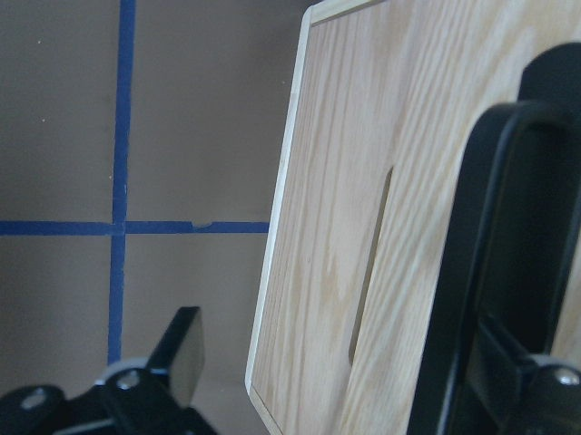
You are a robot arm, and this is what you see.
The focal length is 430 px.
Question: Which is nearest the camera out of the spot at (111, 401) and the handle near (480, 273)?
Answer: spot at (111, 401)

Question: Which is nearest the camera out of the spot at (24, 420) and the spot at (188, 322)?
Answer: spot at (24, 420)

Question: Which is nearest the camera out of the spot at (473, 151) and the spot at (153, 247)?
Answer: spot at (473, 151)

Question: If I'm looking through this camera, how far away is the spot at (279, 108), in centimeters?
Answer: 34.6

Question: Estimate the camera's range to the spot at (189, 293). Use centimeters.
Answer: 34.9

